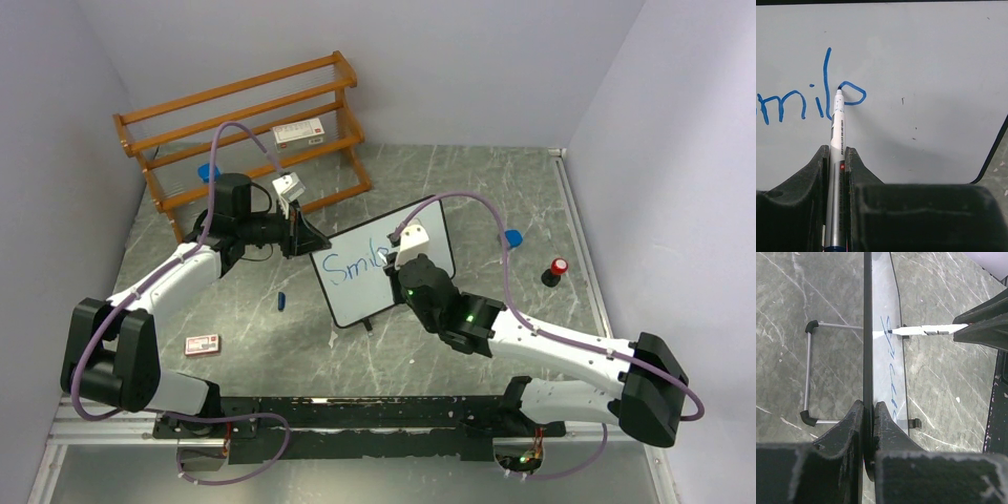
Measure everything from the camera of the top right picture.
The marker seen at (837, 121) is at a depth of 15.9 cm.
The Euclidean distance from the surface at (963, 199) to the marker seen at (837, 121) measures 12.9 cm.
Measured in 3D, the distance from the surface at (892, 152) to the surface at (762, 59) is 14.9 cm.
The distance from the camera to the surface at (764, 134) is 20.6 cm.
The camera sees the surface at (1001, 45) at a depth of 18.5 cm.
